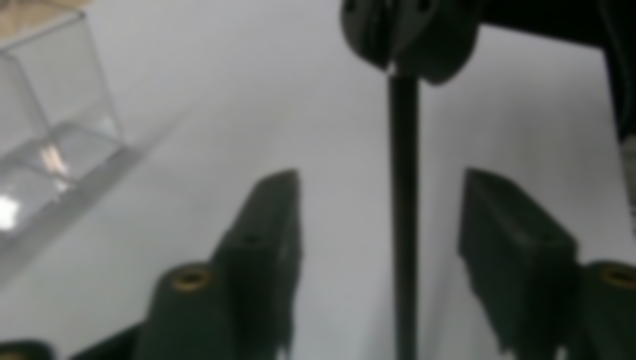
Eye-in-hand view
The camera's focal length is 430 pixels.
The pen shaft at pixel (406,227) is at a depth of 4.6 inches.
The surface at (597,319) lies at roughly 2.3 inches from the camera.
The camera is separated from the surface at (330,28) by 16.6 inches.
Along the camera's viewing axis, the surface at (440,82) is 4.0 inches out.
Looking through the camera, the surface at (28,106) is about 8.2 inches away.
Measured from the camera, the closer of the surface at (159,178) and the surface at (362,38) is the surface at (362,38).
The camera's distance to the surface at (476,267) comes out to 3.5 inches.
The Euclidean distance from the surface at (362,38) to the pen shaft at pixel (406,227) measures 2.0 inches.
